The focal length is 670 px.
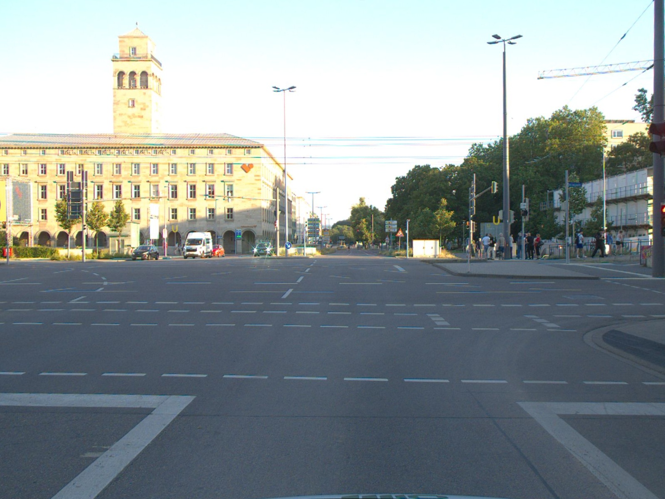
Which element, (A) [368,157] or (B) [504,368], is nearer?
(B) [504,368]

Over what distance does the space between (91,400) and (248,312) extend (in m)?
7.83

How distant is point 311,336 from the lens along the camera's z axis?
11.0 m

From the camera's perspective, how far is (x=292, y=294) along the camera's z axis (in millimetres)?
18503

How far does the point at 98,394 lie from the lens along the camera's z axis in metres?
6.96

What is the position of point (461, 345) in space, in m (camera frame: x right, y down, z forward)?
(2.00, 1.40, 10.28)

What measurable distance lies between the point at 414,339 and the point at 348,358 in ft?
6.65

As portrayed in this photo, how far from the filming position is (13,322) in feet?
41.8

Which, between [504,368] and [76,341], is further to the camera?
[76,341]

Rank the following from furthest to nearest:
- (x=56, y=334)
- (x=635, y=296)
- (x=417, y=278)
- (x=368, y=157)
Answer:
(x=368, y=157) > (x=417, y=278) > (x=635, y=296) > (x=56, y=334)

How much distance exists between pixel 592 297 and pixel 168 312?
10.7 meters

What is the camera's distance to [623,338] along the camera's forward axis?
10.9 metres

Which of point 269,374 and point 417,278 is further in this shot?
point 417,278

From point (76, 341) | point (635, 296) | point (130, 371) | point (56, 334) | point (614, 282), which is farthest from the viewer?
point (614, 282)

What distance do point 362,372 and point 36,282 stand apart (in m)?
19.6

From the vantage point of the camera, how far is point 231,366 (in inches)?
332

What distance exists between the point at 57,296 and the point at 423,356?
12.8 metres

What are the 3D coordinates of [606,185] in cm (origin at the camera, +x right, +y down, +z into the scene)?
(3190, -714, 7697)

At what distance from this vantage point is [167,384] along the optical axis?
7309mm

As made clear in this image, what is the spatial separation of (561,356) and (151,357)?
5617mm

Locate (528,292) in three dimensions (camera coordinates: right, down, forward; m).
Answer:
(5.62, 1.17, 18.99)

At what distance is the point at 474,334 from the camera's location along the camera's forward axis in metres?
11.3

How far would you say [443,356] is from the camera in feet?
30.6
